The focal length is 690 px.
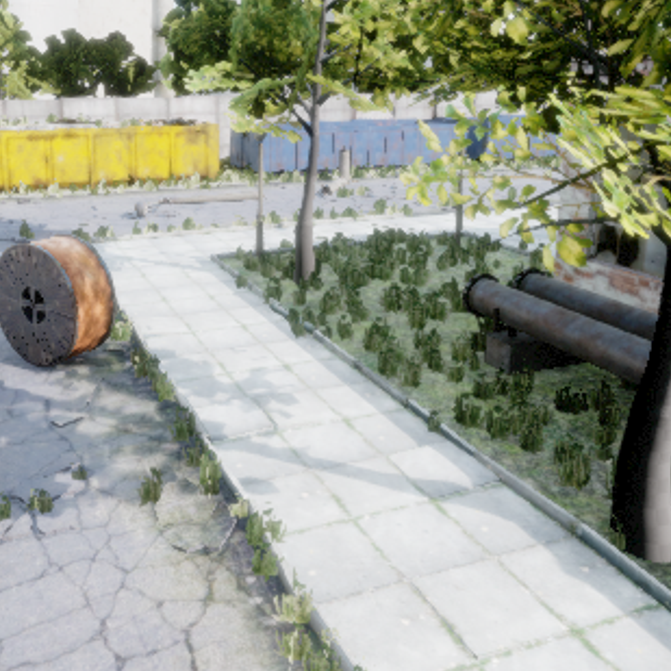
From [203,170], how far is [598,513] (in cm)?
2557

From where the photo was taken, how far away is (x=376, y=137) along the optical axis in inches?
1369

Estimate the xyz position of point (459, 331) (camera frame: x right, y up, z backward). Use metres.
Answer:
(2.22, 0.18, -13.80)

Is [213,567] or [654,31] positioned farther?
[213,567]

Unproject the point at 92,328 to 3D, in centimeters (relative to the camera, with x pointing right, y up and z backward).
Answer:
(-392, 10, -1086)

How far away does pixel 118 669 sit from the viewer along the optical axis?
19.6ft

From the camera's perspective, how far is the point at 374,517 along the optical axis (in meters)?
8.18

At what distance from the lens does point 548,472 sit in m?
9.34

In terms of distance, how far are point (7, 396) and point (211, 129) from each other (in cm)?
2256

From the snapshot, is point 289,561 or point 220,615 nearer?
point 220,615

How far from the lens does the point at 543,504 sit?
8.52m

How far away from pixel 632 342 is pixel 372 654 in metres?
5.62

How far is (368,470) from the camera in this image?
905cm

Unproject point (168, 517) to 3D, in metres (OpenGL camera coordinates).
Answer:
(-1.85, -1.93, -7.79)

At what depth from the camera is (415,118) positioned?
4353 cm

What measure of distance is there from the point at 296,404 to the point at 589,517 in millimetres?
3880

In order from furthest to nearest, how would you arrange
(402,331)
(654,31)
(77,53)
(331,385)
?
(77,53)
(402,331)
(331,385)
(654,31)

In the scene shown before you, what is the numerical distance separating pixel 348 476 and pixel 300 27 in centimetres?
1079

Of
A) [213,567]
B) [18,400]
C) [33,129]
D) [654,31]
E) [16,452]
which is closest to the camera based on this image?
[654,31]

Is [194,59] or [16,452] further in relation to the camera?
[194,59]

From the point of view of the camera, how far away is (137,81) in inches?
1493

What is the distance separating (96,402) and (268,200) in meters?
17.6

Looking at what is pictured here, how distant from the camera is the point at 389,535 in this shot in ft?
26.0
